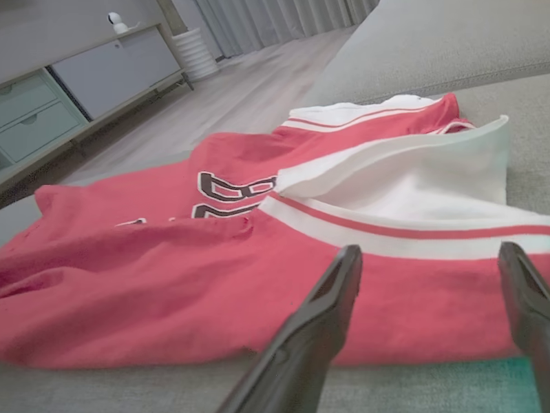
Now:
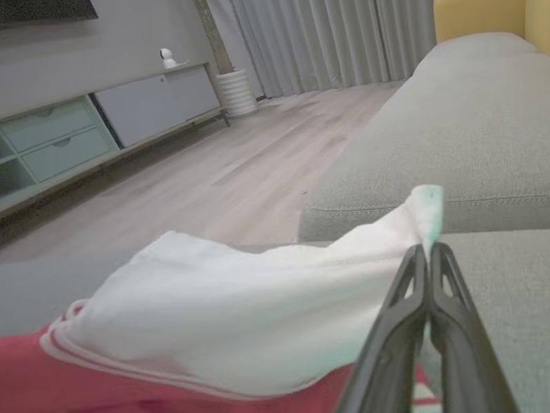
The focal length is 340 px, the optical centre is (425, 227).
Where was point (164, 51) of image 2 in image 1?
[113, 15]
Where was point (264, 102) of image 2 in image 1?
[224, 62]
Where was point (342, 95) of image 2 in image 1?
[305, 45]
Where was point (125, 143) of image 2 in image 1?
[93, 115]
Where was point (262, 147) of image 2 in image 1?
[234, 104]
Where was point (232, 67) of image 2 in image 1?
[185, 27]
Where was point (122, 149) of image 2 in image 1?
[90, 122]
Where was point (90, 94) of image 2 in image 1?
[47, 66]
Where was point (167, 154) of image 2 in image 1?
[136, 124]
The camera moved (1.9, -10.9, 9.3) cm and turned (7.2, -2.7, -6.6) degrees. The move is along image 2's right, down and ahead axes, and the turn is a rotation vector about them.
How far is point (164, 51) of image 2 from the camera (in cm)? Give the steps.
Same point in image 1: (113, 15)
Lens distortion: too large to triangulate
Estimated depth ≈ 228.4 cm
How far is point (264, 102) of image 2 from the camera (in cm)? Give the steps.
Same point in image 1: (224, 62)
Lens distortion: small
With the camera's turn undone = (224, 62) rotated by (-7.2, 2.7, 6.6) degrees = (271, 96)
Shift in x = 271 − 264 = 7 px, too small to triangulate
Estimated depth ≈ 342.5 cm
